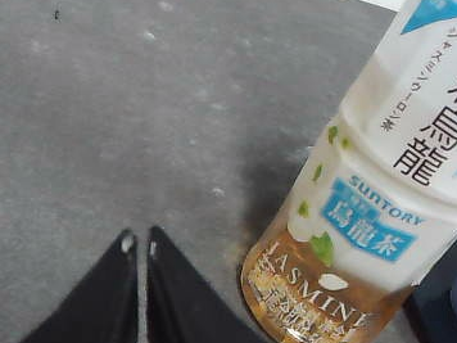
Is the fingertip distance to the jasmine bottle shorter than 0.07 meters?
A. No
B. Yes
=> A
